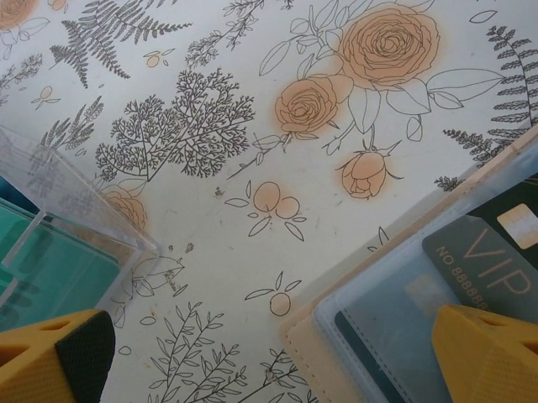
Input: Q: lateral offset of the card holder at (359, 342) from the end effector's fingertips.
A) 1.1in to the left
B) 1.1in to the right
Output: B) 1.1in to the right
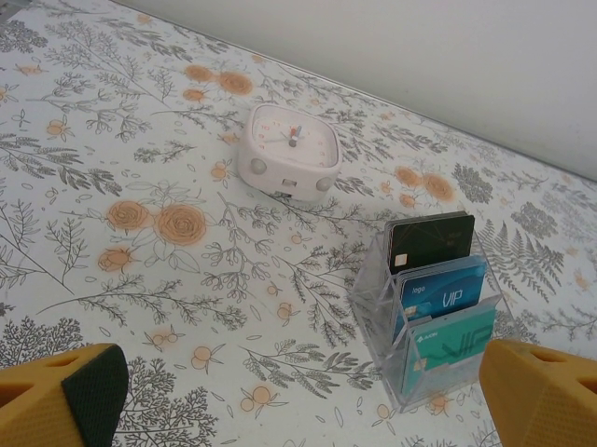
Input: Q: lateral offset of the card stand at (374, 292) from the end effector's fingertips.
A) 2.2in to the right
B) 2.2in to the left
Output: A) 2.2in to the right
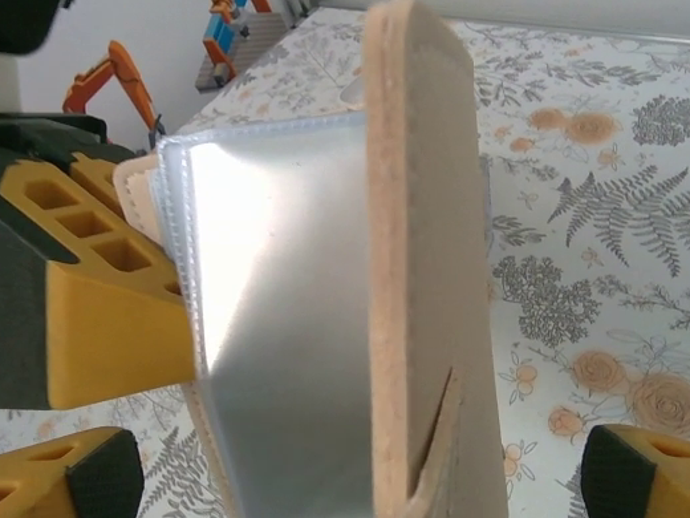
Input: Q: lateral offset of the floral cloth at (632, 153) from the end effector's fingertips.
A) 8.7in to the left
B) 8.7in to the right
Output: B) 8.7in to the right
